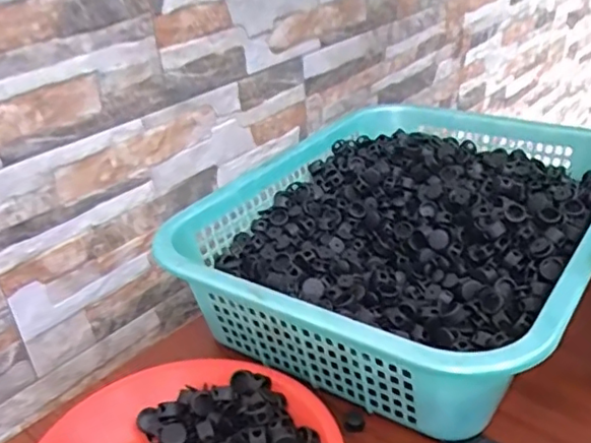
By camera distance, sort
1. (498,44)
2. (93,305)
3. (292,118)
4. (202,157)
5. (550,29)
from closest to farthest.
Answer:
(93,305) < (202,157) < (292,118) < (498,44) < (550,29)

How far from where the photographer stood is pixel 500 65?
3.706ft

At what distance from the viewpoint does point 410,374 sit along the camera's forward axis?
1.200ft

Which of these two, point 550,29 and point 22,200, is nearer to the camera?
point 22,200

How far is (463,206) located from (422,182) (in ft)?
0.227

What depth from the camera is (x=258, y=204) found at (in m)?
0.566

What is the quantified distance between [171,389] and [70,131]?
233 mm

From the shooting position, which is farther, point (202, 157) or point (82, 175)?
point (202, 157)

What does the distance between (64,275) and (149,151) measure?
0.454 feet

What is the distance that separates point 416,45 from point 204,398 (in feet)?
2.147

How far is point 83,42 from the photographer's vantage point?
508 mm

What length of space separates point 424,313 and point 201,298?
167mm

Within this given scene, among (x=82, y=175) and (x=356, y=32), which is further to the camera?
(x=356, y=32)

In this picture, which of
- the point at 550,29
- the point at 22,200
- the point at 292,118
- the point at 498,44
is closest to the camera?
the point at 22,200

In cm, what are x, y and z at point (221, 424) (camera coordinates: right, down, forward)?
(-4.9, 13.5, 40.1)

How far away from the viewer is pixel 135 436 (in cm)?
42.0

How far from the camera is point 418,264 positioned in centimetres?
50.3

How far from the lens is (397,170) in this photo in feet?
1.964

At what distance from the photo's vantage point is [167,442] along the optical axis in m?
0.390

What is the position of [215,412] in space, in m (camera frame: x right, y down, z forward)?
(-0.054, 0.129, 0.410)

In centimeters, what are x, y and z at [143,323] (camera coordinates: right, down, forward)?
(-16.0, 10.7, 63.9)

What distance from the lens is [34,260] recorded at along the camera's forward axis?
0.521 metres

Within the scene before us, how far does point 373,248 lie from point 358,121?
7.41 inches
